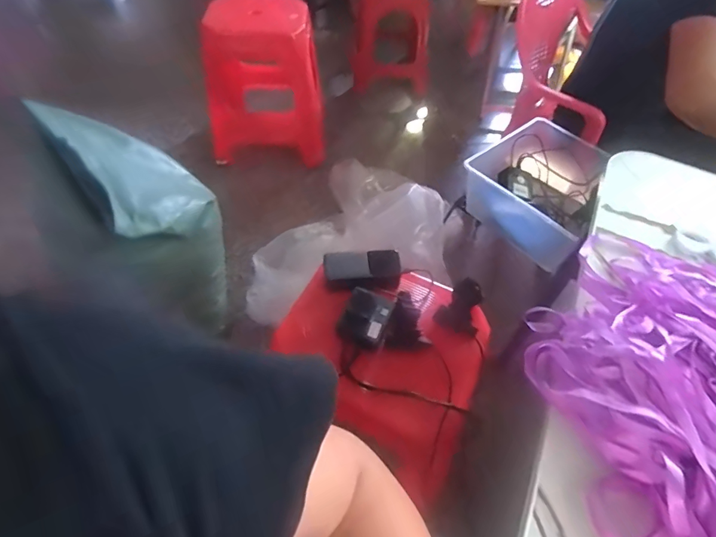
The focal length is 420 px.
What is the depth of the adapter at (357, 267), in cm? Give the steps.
Edge pixels: (323, 269), (401, 269)
Actual size ≈ 13.2 cm
Size in pixels = 401 − 323 = 78 px
Distance from the camera = focal length × actual size / size in pixels = 420 × 13.2 / 78 = 71.1 cm
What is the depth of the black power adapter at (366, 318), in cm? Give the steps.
Edge pixels: (375, 292), (355, 346)
Actual size ≈ 9.0 cm
Size in pixels = √((375 − 355)² + (346 − 292)²) = 58 px
Distance from the camera = focal length × actual size / size in pixels = 420 × 9.0 / 58 = 65.2 cm
